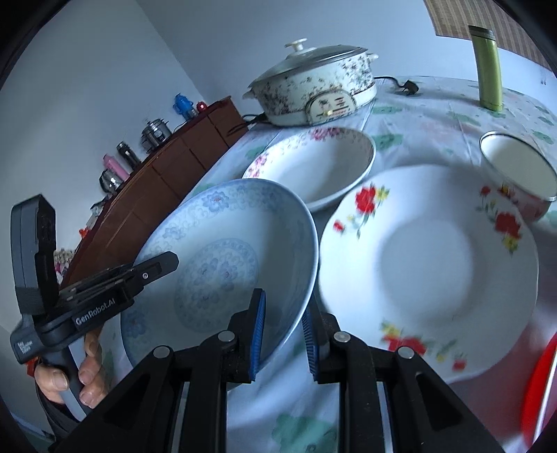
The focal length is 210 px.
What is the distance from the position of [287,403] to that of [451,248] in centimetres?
17.2

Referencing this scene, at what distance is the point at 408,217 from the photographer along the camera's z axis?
166 mm

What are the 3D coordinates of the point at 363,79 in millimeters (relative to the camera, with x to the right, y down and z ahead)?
(157, -305, 300)

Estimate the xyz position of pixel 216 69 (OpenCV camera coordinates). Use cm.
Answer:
(-70.2, -185.3, 169.9)

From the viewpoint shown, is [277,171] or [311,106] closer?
[277,171]

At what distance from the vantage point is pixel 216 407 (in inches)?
1.78

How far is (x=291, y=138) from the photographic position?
0.302 metres

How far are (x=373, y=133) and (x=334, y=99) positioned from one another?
104 millimetres

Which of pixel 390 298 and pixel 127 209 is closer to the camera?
pixel 390 298

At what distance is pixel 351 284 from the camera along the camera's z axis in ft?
0.462

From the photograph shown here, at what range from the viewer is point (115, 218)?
133.5 centimetres

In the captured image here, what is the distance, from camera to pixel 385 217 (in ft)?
0.554

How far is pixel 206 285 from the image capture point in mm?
175

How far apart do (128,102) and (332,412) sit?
2.566m

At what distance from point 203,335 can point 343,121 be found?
1.272 ft

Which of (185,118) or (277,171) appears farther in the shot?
(185,118)

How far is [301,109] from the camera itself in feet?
1.132

